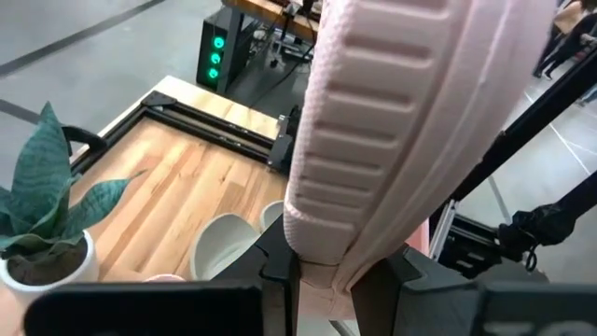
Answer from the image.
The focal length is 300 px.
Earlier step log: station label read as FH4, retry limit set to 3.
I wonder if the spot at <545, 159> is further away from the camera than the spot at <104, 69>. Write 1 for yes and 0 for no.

1

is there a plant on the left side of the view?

Yes, there's a leafy green plant at the left edge.

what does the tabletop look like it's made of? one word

Wood

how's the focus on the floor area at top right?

A bit soft and blurry

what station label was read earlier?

FH4

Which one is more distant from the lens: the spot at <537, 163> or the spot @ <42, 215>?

I'd go with the spot at <537, 163>.

